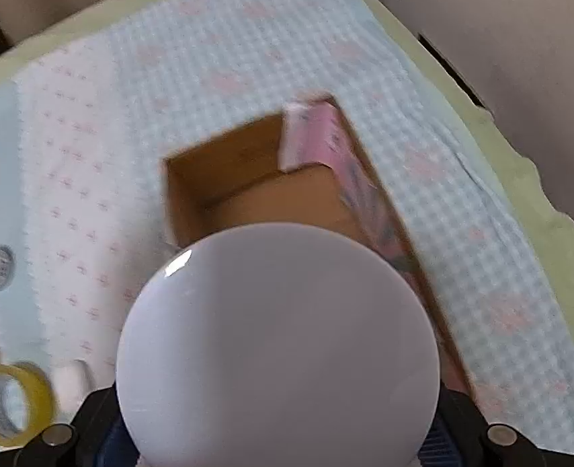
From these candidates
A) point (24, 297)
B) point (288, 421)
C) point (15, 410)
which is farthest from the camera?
point (24, 297)

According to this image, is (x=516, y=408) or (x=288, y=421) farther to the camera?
(x=516, y=408)

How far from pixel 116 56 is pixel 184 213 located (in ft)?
1.195

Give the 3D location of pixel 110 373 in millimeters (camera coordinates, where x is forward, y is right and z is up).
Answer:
(400, -192, -152)

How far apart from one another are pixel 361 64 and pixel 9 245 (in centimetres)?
53.1

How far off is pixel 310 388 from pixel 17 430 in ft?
1.598

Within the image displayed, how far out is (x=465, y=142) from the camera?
1.478 ft

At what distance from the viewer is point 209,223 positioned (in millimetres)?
434

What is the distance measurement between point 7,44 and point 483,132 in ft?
2.964

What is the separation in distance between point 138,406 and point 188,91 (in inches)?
20.03

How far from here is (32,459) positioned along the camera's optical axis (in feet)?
0.193

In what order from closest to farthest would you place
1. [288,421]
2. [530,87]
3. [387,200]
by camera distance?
[288,421] → [387,200] → [530,87]

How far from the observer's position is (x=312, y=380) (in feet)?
0.257

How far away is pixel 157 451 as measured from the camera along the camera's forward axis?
7.6 cm

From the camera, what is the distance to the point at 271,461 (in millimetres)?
77

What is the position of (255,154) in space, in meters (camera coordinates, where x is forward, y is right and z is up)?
(0.414, -0.032, 0.080)

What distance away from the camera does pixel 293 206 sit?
17.47 inches

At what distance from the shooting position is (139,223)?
1.511 ft

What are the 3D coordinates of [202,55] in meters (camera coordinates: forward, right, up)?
(0.542, -0.119, 0.255)

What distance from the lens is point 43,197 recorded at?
48.7cm

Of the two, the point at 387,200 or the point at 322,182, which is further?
the point at 322,182

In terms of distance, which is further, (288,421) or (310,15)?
(310,15)

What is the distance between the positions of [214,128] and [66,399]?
0.367 m
